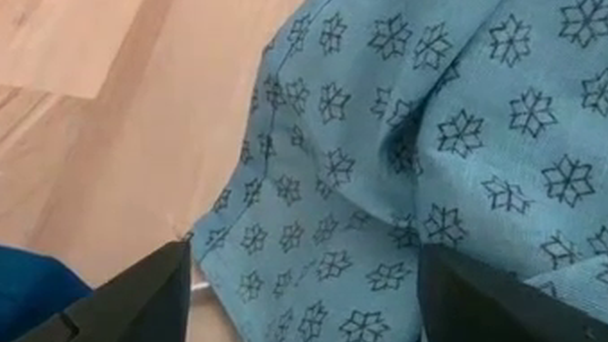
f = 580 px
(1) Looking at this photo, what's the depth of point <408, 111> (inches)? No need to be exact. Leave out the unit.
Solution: 4
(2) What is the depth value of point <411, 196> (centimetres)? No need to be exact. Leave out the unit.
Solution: 12
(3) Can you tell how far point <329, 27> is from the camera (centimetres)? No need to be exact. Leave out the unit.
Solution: 12
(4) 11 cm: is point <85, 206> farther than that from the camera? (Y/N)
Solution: Y
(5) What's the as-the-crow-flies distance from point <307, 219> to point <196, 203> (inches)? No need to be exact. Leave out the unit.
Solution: 3
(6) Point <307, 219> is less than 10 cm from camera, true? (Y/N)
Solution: N
